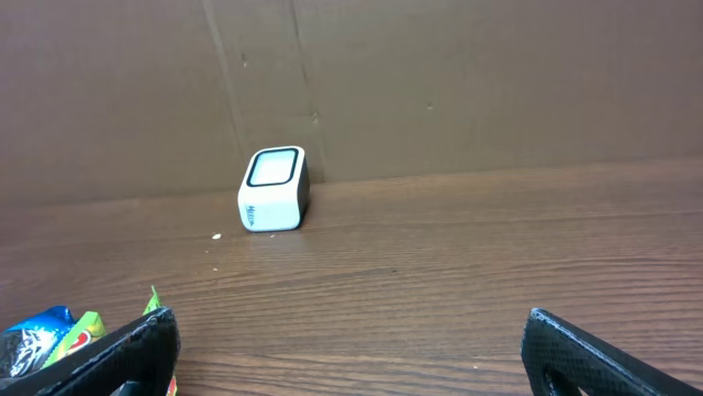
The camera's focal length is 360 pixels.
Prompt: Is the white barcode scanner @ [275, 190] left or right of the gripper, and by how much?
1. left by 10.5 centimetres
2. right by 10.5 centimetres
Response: 1. left by 10.5 centimetres

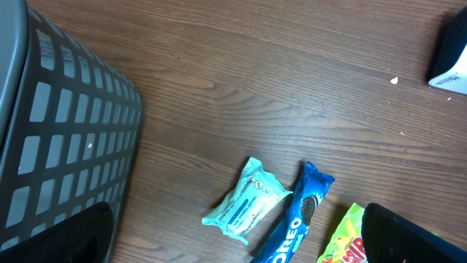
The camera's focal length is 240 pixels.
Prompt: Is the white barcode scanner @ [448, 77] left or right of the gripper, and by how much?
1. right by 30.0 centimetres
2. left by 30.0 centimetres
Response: 1. right by 30.0 centimetres

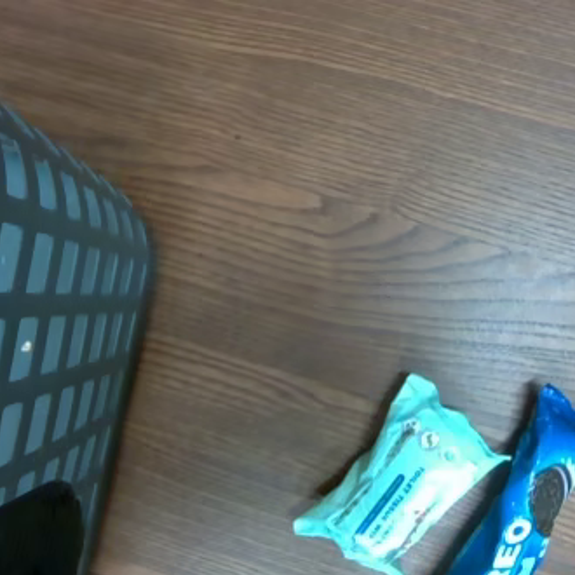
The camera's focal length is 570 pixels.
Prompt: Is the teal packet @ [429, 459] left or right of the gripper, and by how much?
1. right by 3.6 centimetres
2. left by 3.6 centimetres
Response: 1. right by 3.6 centimetres

